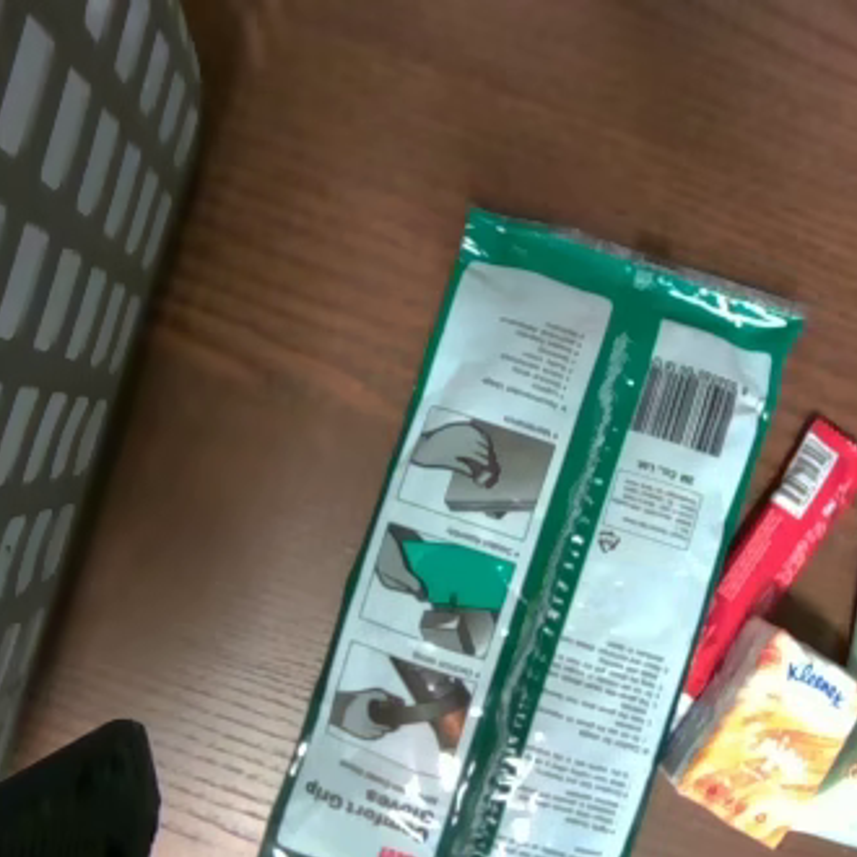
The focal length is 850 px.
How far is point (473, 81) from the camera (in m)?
0.342
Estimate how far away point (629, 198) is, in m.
0.347
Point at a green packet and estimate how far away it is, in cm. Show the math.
Location: (458, 814)
Edges: (357, 566), (683, 672)
Size in the image = sqrt((683 - 357)^2 + (672 - 566)^2) = 343 px
Actual size ≈ 13.1 cm
Depth = focal length * actual size / size in the image = 850 * 13.1 / 343 = 32.5 cm
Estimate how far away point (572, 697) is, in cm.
32.1
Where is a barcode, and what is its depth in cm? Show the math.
Location: (689, 401)
Edges: (641, 392), (730, 420)
Size in the image = sqrt((730 - 641)^2 + (420 - 392)^2) = 93 px
Actual size ≈ 3.7 cm
Depth = focal length * actual size / size in the image = 850 * 3.7 / 93 = 33.8 cm
